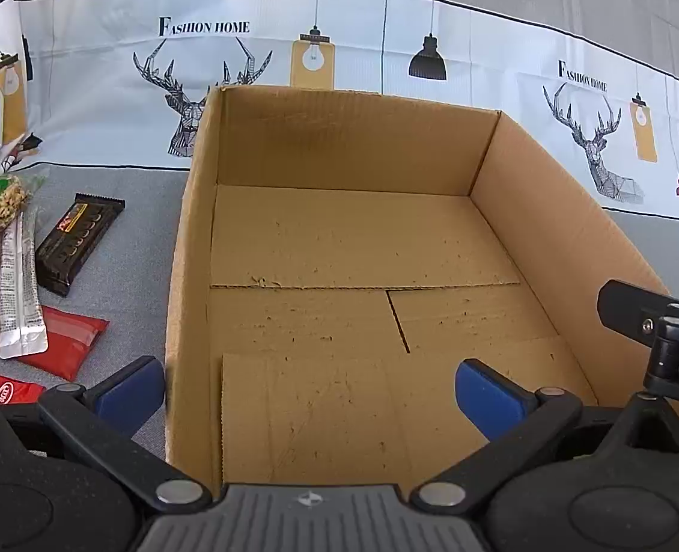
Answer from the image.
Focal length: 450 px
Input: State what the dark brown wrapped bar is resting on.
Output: It is resting on the grey surface to the left of the box.
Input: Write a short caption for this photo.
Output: Robot gripper at an empty cardboard box with packaged snacks beside it.
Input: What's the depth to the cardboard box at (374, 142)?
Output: Estimated at 0.388 m.
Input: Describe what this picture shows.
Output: A black gripper with blue finger pads is positioned over an open, empty cardboard box on a grey surface, with several packaged items to the left and a white printed sheet with deer drawings behind.
